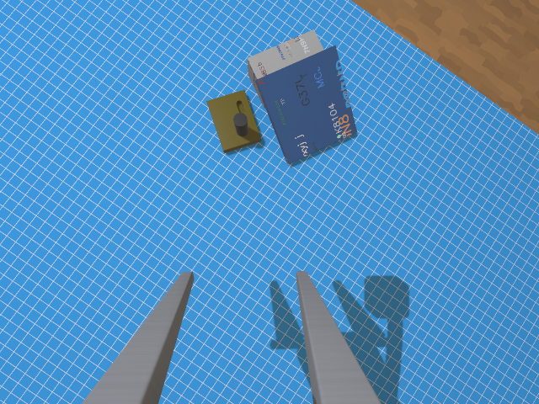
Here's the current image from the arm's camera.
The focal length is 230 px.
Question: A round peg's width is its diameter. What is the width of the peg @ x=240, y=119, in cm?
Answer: 1.4

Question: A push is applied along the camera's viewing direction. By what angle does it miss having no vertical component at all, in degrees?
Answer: 86

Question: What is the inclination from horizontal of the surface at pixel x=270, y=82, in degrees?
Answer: 23

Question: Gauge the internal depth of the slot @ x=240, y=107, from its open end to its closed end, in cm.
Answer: 0.6

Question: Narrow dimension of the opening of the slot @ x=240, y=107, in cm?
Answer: 0.7

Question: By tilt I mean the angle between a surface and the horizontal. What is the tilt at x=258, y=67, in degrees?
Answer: 0

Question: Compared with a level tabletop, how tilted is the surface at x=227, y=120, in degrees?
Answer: 0

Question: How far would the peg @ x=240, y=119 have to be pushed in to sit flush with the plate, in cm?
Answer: 3.0

